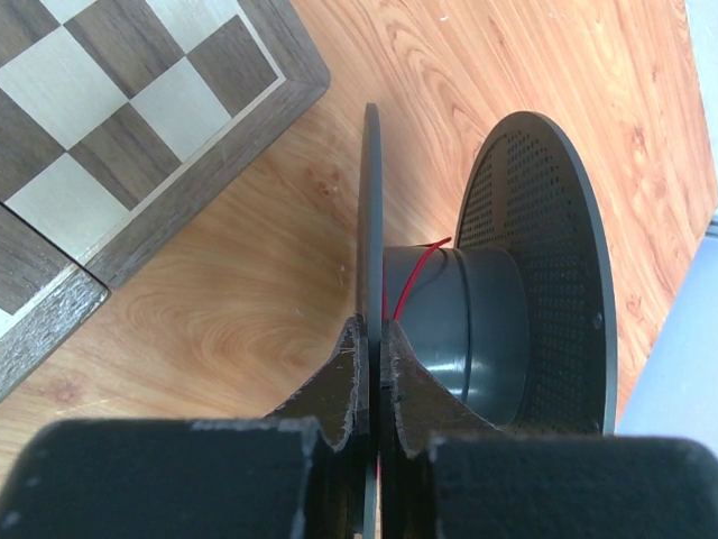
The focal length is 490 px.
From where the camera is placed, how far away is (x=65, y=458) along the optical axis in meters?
0.032

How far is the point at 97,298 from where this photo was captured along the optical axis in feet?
0.655

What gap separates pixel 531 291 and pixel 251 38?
0.522 feet

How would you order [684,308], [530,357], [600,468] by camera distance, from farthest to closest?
[684,308], [530,357], [600,468]

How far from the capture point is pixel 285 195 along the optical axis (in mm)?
272

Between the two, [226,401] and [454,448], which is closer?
[454,448]

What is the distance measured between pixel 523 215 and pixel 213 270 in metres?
0.158

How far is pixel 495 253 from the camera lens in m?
0.194

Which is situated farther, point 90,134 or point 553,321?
point 90,134

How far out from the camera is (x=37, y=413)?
0.721 feet

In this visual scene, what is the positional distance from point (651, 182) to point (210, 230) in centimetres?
56.5

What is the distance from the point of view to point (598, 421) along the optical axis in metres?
0.126

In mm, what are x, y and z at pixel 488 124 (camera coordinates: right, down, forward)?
(99, -111, 366)

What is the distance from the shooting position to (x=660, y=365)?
2.660 ft

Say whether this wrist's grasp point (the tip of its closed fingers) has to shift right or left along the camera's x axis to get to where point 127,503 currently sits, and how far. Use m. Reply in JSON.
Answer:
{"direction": "left", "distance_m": 0.020}

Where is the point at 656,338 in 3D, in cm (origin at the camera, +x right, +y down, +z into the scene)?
(48.3, 11.2, 76.0)

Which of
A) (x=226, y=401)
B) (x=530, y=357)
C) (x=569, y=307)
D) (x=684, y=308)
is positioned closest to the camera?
(x=569, y=307)

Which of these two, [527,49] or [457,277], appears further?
[527,49]

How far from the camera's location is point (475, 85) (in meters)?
0.346

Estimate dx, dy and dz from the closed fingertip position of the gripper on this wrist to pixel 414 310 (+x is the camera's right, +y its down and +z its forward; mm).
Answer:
(15, -4, 27)

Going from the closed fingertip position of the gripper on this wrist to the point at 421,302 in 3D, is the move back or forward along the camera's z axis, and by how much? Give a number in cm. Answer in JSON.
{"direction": "forward", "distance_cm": 2.9}

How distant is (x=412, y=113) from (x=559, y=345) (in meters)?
0.209

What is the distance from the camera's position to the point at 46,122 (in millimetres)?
175

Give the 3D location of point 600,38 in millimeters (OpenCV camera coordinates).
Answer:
(223, -212, 435)

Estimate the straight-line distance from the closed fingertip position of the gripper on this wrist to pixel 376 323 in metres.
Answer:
0.026

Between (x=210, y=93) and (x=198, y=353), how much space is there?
0.435ft

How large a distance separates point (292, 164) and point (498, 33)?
0.641ft
